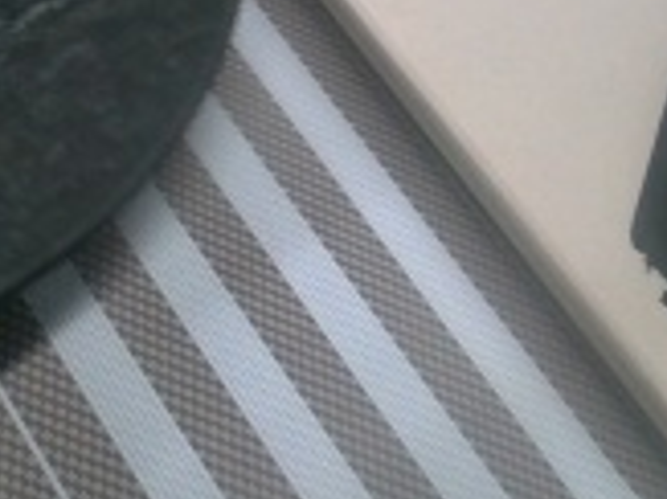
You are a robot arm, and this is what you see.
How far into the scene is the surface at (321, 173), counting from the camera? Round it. 0.19 meters
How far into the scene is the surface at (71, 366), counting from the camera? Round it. 0.15 meters
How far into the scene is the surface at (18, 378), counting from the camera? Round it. 0.15 meters
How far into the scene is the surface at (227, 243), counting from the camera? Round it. 0.17 meters
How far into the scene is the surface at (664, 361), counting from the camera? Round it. 0.20 meters
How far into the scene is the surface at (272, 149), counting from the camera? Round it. 0.18 meters
